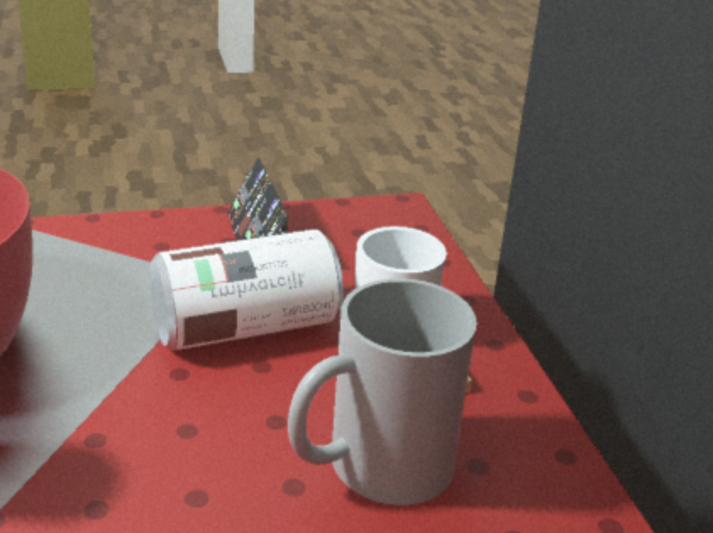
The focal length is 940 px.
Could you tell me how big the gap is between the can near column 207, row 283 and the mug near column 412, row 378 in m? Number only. 0.08
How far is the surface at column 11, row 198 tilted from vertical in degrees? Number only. 1
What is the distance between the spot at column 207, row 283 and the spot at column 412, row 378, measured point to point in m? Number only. 0.18
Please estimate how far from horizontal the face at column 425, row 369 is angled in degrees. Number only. 90
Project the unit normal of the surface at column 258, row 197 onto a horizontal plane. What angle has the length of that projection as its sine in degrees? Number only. 63
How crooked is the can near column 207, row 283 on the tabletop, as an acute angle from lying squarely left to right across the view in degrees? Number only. 23
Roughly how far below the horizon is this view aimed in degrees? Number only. 32
